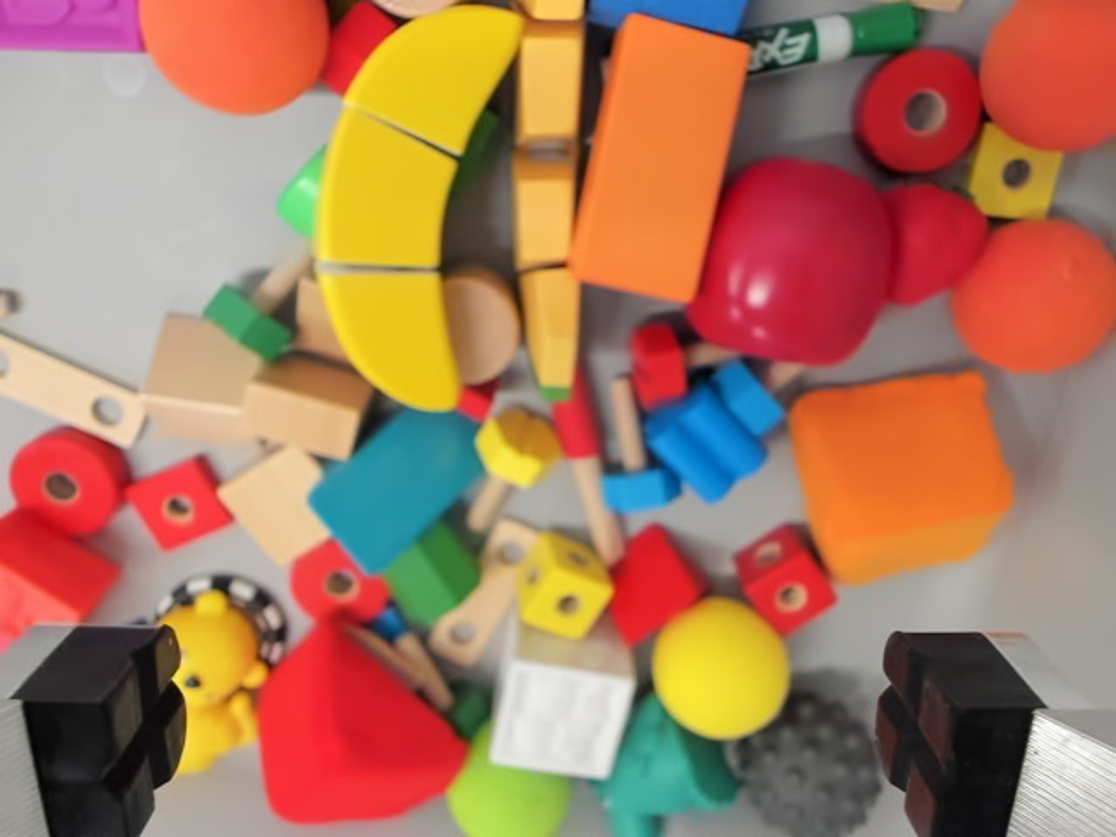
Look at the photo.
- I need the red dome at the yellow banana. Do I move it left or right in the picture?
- Left
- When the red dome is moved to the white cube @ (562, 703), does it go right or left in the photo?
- Left
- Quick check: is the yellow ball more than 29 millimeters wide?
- Yes
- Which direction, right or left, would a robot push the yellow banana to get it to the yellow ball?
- Right
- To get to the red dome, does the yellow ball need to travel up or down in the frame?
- Up
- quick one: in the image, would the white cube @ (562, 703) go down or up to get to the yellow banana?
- Up
